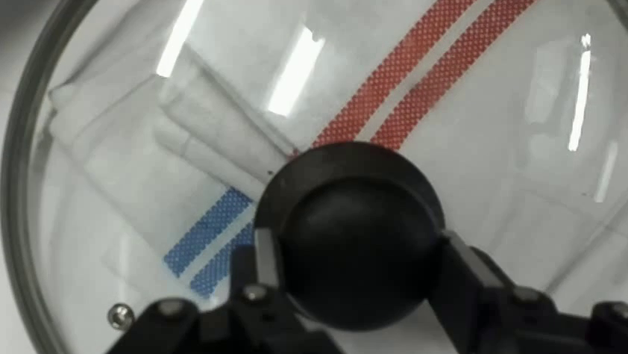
Let me know whether the point at x=27, y=231 is farther from the camera than 100 mm. Answer in JSON.

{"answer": true}

Check whether the distance from the camera to the point at x=434, y=58 is below 470 mm. Answer in JSON.

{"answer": true}

camera to the point at x=112, y=20 distance pls
Report lengths in millimeters. Answer in JSON.

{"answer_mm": 207}

What depth would a depth sensor at the camera report for the point at x=26, y=216, in millimeters? Answer in JSON.

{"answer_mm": 204}

